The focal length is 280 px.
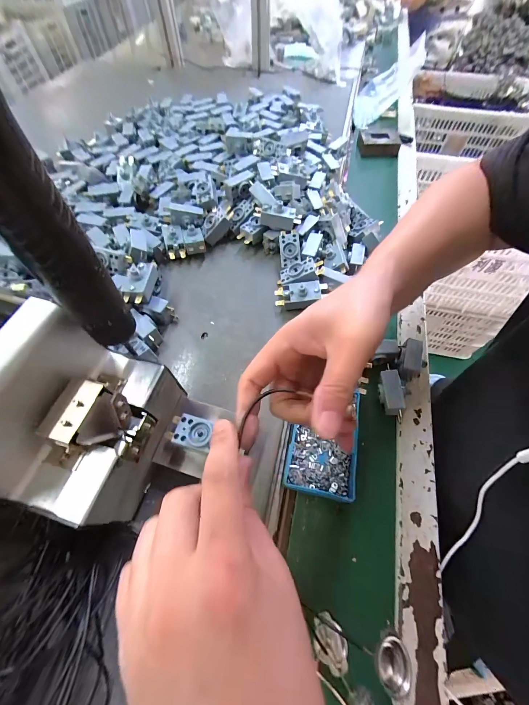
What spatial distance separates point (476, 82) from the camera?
113.2 cm

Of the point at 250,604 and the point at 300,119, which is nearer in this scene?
the point at 250,604

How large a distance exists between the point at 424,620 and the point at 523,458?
17.3cm

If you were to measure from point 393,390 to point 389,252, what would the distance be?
16.7 cm

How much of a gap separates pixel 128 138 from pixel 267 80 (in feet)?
1.43

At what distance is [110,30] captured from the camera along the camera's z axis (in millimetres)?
1683

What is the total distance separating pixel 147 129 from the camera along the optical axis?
1.774ft

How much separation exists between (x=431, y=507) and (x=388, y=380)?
0.13m

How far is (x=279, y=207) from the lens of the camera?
0.37 metres

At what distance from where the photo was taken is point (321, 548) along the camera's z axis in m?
0.27

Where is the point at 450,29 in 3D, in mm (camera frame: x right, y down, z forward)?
(768, -1330, 1143)

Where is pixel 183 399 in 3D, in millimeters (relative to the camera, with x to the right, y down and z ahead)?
(-82, 48, 280)

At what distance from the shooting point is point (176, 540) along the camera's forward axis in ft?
0.41

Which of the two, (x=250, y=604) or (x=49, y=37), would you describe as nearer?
(x=250, y=604)

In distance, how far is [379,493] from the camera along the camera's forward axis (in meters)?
0.30

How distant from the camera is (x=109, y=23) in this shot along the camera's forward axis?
5.416 feet

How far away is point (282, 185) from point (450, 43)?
152.8 cm

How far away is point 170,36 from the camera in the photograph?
2.308ft

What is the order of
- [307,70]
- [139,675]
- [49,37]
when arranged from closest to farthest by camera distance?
[139,675] < [307,70] < [49,37]

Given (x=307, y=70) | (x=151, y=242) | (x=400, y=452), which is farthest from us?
(x=307, y=70)

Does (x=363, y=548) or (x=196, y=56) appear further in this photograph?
(x=196, y=56)

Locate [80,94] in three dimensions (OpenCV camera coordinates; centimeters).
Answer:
(-51.7, -72.3, 77.7)

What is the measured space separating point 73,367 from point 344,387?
0.694 ft
